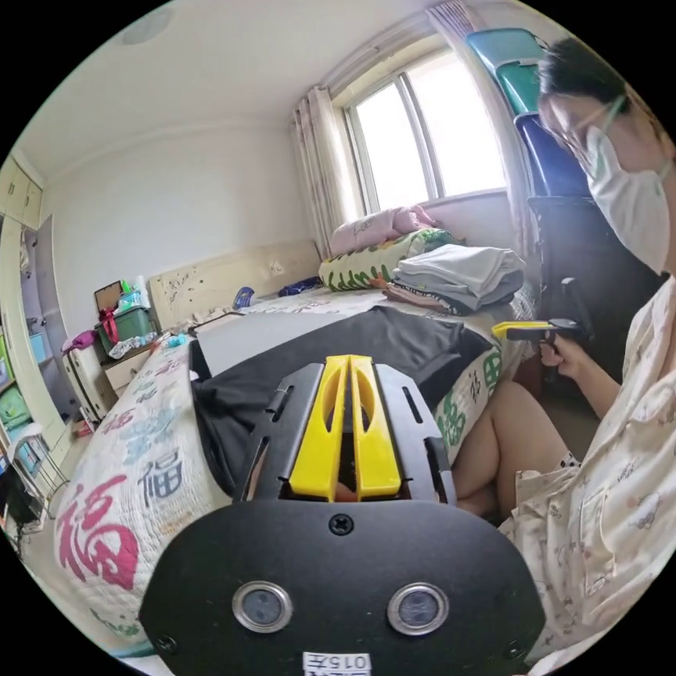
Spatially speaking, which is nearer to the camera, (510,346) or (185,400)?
(185,400)

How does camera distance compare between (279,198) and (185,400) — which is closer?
(185,400)

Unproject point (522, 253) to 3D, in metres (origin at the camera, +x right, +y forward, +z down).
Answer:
(1.461, 1.329, -0.713)

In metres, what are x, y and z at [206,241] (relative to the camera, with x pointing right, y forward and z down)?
(-1.958, 2.825, -1.464)

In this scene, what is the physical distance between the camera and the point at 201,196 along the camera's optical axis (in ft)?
8.624

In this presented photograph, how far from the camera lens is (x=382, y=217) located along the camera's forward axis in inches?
70.29

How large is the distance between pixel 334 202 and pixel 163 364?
3.001 metres

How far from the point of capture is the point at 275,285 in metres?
3.493

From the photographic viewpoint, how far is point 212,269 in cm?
293.9

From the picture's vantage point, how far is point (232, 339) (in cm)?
118.0

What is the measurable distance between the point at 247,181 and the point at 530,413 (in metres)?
4.289

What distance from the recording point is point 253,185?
301.8 centimetres

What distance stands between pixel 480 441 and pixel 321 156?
3919 mm

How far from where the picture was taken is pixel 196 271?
281.9cm

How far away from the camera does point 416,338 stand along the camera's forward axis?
603mm

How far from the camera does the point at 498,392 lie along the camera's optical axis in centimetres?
67.9

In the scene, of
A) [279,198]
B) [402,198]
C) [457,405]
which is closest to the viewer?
[457,405]

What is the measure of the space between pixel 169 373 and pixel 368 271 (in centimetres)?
164.9

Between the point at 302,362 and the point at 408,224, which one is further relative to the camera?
the point at 408,224

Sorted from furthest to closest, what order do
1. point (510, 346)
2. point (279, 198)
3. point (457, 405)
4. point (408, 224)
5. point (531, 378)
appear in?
point (279, 198) > point (408, 224) > point (531, 378) > point (510, 346) > point (457, 405)

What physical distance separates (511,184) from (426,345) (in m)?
1.810

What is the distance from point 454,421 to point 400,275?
90.1 cm

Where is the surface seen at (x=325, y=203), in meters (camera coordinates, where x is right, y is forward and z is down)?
(-0.215, 3.104, -2.100)
